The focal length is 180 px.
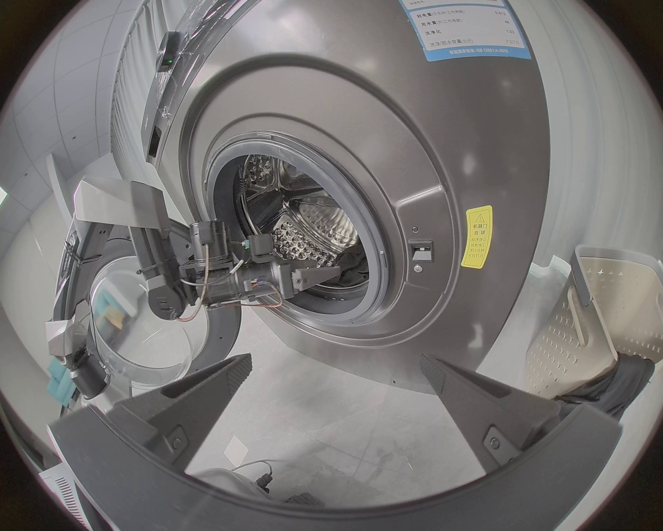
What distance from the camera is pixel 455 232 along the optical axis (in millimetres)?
121

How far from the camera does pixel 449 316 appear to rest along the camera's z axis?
6.98 inches

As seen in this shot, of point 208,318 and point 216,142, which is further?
point 208,318

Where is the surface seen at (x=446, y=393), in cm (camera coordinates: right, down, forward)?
(5.6, 6.3, 6.6)

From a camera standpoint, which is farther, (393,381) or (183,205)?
(393,381)

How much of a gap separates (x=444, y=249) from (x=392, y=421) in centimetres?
48.7

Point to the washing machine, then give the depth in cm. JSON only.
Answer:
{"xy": [429, 138], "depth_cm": 9.0}

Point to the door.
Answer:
(132,325)

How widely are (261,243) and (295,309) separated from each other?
0.639 feet

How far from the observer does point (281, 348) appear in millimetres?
690

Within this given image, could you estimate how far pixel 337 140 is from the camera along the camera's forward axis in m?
0.124

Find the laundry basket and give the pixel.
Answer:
(587, 325)

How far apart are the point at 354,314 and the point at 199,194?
0.347m

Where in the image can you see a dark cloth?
(614,388)

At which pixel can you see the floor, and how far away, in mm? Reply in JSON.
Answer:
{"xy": [346, 409], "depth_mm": 432}

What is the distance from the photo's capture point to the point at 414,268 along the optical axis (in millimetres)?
166

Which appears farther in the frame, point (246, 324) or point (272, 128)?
point (246, 324)

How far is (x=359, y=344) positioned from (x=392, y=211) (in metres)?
0.277

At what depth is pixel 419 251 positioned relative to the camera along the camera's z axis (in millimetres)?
154

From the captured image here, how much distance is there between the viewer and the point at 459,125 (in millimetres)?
75

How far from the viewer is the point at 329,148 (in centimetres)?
13.2

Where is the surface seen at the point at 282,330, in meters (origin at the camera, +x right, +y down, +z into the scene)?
(-0.156, 0.206, 0.538)
